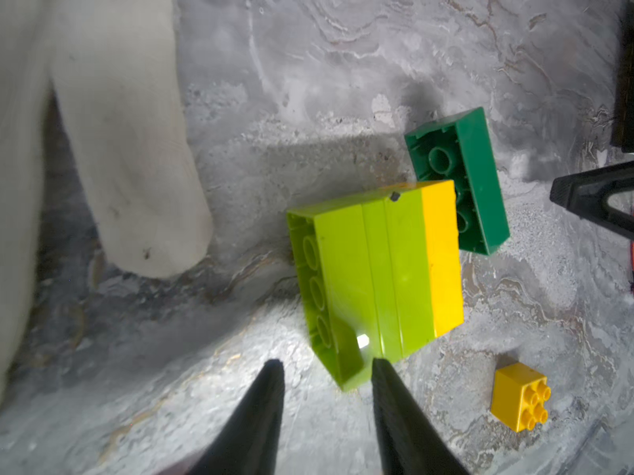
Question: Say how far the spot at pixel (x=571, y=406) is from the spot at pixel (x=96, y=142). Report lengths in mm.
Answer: roughly 400 millimetres

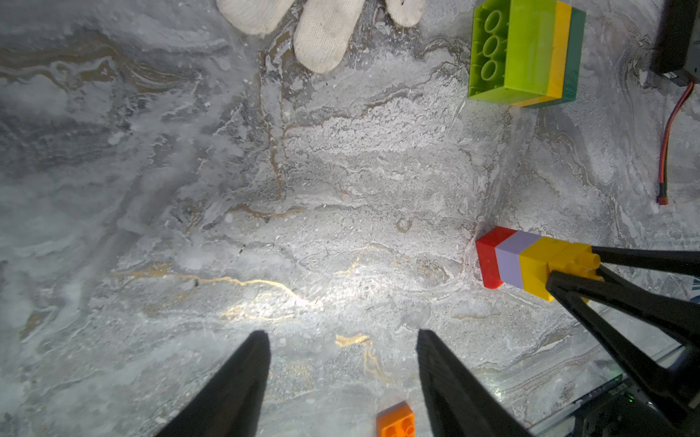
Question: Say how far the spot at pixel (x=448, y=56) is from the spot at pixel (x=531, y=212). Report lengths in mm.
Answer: roughly 168 millimetres

